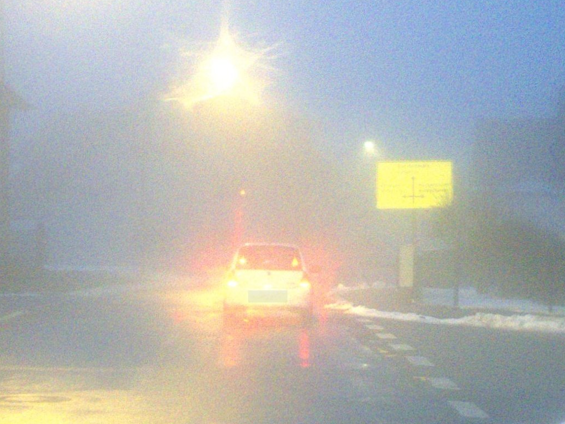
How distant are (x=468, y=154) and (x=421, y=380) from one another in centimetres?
828

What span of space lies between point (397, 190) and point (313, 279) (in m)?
35.9

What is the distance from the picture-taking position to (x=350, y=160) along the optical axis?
68.2 m

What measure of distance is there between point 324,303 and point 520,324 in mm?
3647

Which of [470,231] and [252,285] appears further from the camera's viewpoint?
[470,231]

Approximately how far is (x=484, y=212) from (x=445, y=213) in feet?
4.49

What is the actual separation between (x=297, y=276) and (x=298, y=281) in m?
0.10

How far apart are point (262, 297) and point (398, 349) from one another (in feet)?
119

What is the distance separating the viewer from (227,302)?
32.5 meters

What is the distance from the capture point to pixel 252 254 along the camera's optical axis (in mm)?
32753

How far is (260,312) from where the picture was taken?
3264 centimetres

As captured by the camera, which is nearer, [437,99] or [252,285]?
[252,285]

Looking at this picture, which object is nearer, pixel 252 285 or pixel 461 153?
pixel 252 285

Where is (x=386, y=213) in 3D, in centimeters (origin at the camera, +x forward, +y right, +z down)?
(6824, 375, 7)

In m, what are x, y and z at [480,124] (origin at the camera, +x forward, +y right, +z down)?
(67.69, 7.09, -3.12)

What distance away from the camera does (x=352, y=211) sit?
68391 mm

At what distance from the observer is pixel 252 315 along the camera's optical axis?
32510 mm

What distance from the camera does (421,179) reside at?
6815cm

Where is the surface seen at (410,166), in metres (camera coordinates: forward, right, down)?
(68.27, 4.61, -1.64)

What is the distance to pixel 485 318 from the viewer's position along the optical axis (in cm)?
3439

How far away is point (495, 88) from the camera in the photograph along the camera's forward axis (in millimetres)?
67534
